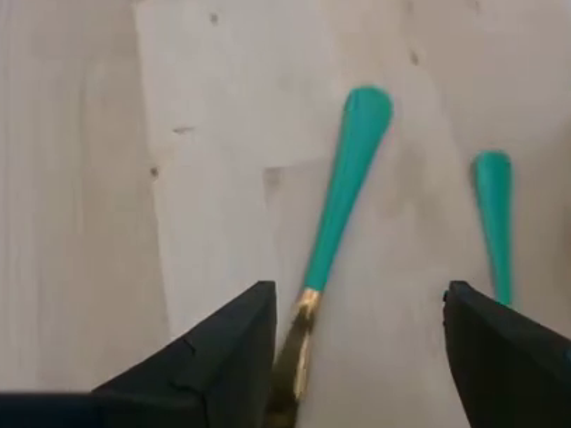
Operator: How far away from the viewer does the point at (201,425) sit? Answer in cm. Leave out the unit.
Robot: 5.5
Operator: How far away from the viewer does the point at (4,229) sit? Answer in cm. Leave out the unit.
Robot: 18.6
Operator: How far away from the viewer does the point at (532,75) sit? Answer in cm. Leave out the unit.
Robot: 23.1
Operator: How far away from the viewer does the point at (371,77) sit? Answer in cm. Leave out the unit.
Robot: 22.0
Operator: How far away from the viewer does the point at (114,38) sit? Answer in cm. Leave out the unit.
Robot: 21.7
